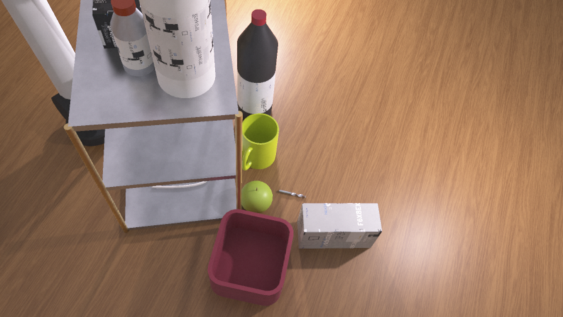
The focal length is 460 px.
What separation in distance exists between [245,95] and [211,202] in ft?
0.85

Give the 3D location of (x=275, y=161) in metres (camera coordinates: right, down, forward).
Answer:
(-0.014, 0.008, 1.097)

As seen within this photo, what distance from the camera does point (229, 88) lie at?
27.73 inches

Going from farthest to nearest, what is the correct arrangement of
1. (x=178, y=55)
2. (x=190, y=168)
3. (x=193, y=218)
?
(x=193, y=218), (x=190, y=168), (x=178, y=55)

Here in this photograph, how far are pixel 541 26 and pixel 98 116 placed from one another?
4.446 ft

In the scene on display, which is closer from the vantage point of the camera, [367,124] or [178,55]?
[178,55]

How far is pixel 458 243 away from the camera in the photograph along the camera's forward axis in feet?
3.37

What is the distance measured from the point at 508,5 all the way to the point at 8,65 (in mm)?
1472

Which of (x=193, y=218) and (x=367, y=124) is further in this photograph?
(x=367, y=124)

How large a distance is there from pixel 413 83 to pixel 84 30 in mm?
855

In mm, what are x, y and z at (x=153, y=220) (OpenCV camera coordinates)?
(-276, 133, 983)

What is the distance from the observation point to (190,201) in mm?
1013

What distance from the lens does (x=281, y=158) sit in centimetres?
110.2

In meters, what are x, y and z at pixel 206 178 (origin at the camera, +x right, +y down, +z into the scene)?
(-0.137, 0.037, 0.837)

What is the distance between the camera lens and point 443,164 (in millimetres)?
1131

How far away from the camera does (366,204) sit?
952mm

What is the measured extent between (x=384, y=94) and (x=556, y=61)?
55.5 cm

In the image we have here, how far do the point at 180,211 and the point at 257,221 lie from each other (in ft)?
0.58

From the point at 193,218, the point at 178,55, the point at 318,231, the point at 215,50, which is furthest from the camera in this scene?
the point at 193,218

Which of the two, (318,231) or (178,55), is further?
(318,231)

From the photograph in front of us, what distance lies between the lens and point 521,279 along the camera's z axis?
0.99m

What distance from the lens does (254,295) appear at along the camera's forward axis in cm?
86.6

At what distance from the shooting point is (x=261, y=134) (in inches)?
43.25
